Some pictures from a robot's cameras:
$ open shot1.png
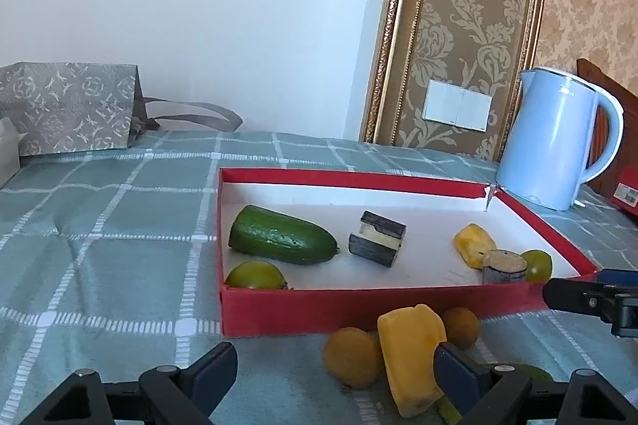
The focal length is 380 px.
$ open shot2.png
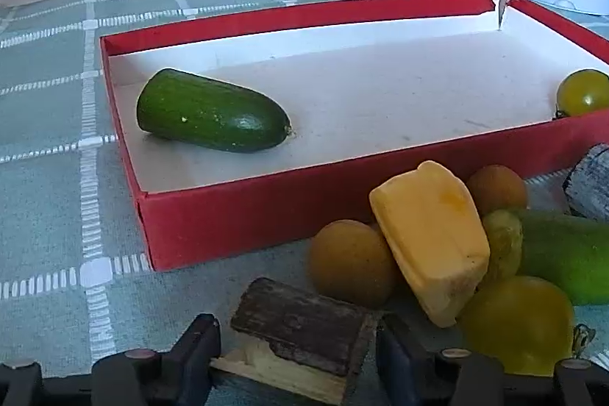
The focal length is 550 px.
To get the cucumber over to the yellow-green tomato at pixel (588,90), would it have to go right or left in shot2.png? Right
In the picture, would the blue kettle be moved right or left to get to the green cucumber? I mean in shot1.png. Left
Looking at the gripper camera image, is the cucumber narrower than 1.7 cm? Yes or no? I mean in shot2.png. No
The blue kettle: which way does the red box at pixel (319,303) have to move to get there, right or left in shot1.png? Right
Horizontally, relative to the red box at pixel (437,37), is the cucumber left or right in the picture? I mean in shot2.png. Left
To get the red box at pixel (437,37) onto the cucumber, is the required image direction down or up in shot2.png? Down
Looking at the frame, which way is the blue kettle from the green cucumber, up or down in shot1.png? Up
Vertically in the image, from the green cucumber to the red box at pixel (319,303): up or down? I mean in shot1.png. Down
